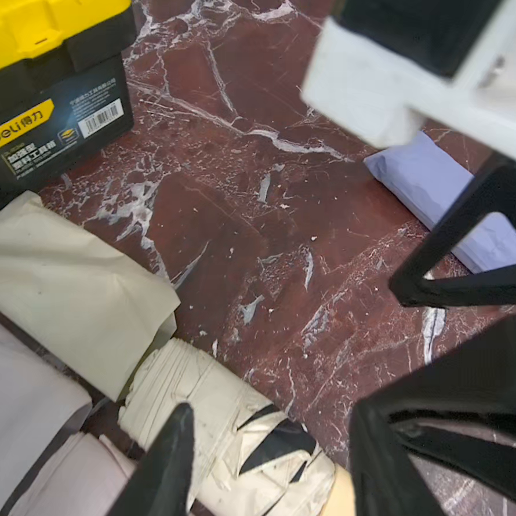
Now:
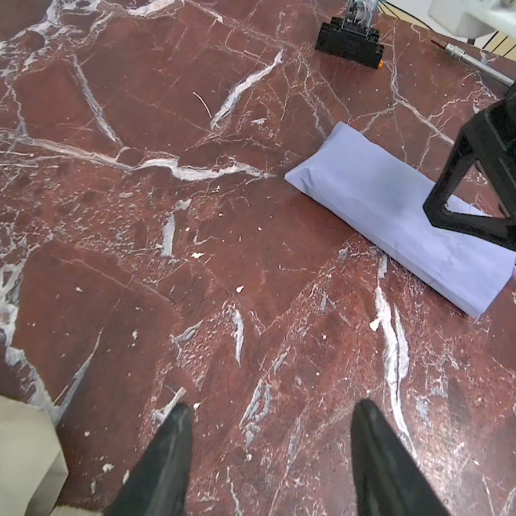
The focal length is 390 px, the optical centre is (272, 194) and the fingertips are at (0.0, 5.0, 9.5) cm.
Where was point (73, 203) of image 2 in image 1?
[197, 149]
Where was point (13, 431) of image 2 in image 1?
[151, 284]
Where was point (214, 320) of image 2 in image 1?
[291, 255]
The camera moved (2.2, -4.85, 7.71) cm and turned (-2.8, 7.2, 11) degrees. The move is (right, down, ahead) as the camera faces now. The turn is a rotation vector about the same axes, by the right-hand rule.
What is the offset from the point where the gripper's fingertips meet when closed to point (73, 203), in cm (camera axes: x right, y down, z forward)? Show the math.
In image 1: (197, 149)
Lens distortion: small
Corrected for the turn = (197, 149) rotated by (2.8, -7.2, -11) degrees = (135, 148)
Shift in x = 135 − 73 = 62 px
Pixels from centre = 135 − 272 = -137 px
Depth = (focal length × move right − pixels from centre × move ahead) ÷ shift = (390 × 2.2 − (-137) × 7.71) ÷ 62 = (858 − (-1056.27)) ÷ 62 = 1914.27 ÷ 62 = 30.9 cm
Right of the camera = (x − centre x) × depth ÷ focal length = (73 − 272) × 30.9 ÷ 390 = -15.8 cm
Down from the camera = (y − centre y) × depth ÷ focal length = (203 − 194) × 30.9 ÷ 390 = 0.7 cm
Offset = (right, down, depth) − fingertips = (-15.8, 0.7, 30.9) − (0.0, 5.0, 9.5) = (-15.8, -4.3, 21.4) cm
Between the fingers? no
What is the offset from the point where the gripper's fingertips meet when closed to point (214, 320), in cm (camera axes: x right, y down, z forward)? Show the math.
In image 1: (291, 255)
Lens distortion: small
Corrected for the turn = (291, 255) rotated by (2.8, -7.2, -11) degrees = (252, 236)
Shift in y = 236 − 320 = -84 px
Pixels from centre = 236 − 194 = 42 px
Depth = (focal length × move down − pixels from centre × move ahead) ÷ shift = (390 × (-4.85) − 42 × 7.71) ÷ (-84) = (-1891.5 − 323.82) ÷ (-84) = -2215.32 ÷ (-84) = 26.4 cm
Right of the camera ≈ -3.9 cm
Down from the camera ≈ 8.0 cm
Offset = (right, down, depth) − fingertips = (-3.9, 8.0, 26.4) − (0.0, 5.0, 9.5) = (-3.9, 3.0, 16.9) cm
Between the fingers? no
